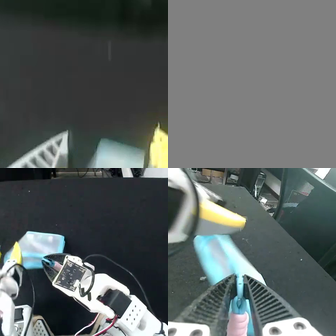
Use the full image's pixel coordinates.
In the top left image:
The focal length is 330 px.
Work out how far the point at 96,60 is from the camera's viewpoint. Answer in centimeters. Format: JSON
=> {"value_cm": 53.9}
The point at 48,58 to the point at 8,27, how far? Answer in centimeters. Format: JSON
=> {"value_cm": 12.9}
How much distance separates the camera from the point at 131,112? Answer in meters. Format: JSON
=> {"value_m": 0.443}
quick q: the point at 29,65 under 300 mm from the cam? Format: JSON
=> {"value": false}
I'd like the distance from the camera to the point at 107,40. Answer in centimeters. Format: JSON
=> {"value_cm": 59.2}
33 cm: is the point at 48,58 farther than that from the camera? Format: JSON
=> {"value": true}
